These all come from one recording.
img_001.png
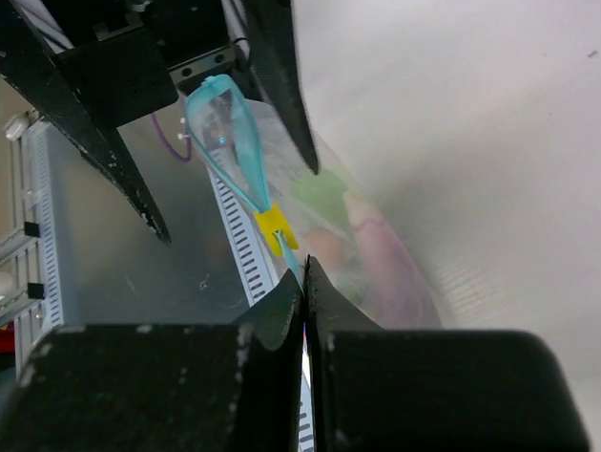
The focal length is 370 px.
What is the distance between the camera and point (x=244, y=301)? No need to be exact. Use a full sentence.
The range from the camera to point (x=244, y=301) is 47 cm.

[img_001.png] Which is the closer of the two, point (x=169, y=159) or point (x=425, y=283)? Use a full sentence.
Of point (x=169, y=159) and point (x=425, y=283), the shallower in depth is point (x=425, y=283).

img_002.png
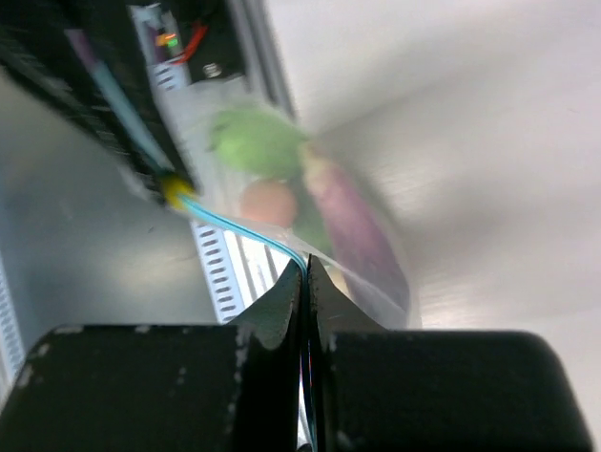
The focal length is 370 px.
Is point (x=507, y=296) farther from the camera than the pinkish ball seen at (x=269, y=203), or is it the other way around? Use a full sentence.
Of the two, point (x=507, y=296) and the pinkish ball seen at (x=269, y=203), the farther is the pinkish ball seen at (x=269, y=203).

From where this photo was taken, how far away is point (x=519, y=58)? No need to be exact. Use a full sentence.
From where the picture was taken, point (x=519, y=58) is about 33 cm away.

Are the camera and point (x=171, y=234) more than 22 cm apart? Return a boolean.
true

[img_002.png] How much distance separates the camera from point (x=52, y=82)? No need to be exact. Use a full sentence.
Point (x=52, y=82) sits 11 cm from the camera.

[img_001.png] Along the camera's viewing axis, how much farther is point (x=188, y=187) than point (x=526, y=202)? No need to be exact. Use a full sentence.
Measured from the camera, point (x=188, y=187) sits behind point (x=526, y=202) by 20 cm.

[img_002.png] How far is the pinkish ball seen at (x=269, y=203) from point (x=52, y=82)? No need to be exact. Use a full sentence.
Taking depth into account, the pinkish ball seen at (x=269, y=203) and point (x=52, y=82) are 30 cm apart.

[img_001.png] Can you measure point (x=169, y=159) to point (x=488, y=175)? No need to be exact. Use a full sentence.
Measured in 3D, the distance from point (x=169, y=159) to point (x=488, y=175) is 46 cm.

